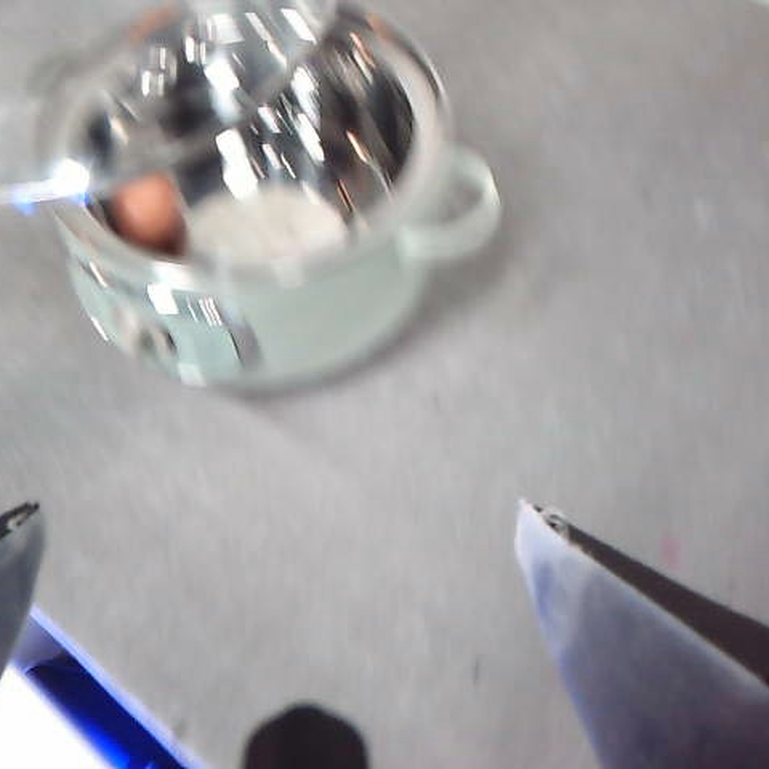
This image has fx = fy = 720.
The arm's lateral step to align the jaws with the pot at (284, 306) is 6 mm to the left.
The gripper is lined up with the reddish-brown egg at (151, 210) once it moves 90 mm to the left and 9 mm up.
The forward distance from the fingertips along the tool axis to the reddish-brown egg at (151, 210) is 347 mm.
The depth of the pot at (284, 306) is 380 mm.
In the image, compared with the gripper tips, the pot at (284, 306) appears higher.
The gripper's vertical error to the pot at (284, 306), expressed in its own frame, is 28 mm down.
